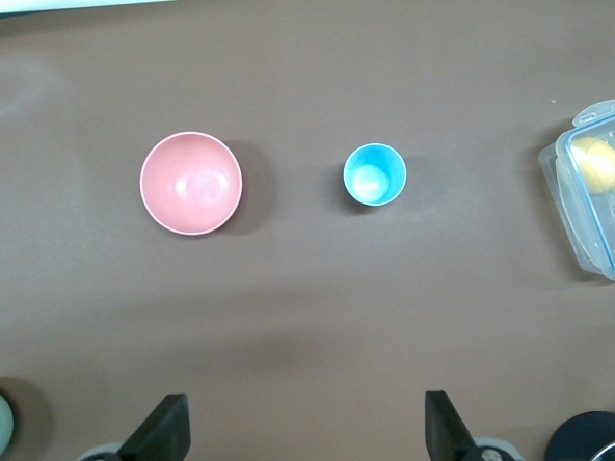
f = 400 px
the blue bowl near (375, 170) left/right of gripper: Right
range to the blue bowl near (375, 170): 564 mm
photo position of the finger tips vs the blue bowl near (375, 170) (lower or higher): Lower
